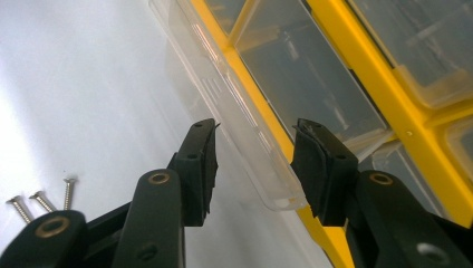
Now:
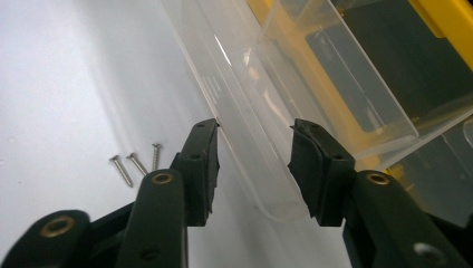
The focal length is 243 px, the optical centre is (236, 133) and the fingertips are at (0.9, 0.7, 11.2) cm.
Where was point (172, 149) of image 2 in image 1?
[89, 182]
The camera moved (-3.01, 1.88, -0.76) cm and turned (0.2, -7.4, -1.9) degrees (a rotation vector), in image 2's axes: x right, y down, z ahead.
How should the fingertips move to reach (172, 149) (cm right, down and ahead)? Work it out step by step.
Same point in image 1: (89, 182)
Lens distortion: small
With the camera's turn undone = (89, 182) rotated by (-0.2, 7.4, 1.9) degrees = (127, 176)
Parallax in x = 127 − 172 = -45 px
Pixels from centre = 127 − 236 = -109 px
Depth = (focal length × move right − pixels from centre × move ahead) / parallax = (243 × (-3.01) − (-109) × (-0.76)) / (-45) = (-731.43 − 82.84) / (-45) = -814.27 / (-45) = 18.1 cm
Right of the camera = (x − centre x) × depth / focal length = (172 − 236) × 18.1 / 243 = -4.8 cm
Down from the camera = (y − centre y) × depth / focal length = (149 − 133) × 18.1 / 243 = 1.2 cm
Offset = (right, down, depth) − fingertips = (-4.8, 1.2, 18.1) − (0.9, 0.7, 11.2) = (-5.7, 0.5, 6.9) cm
Would the fingertips close on that exact spot? no
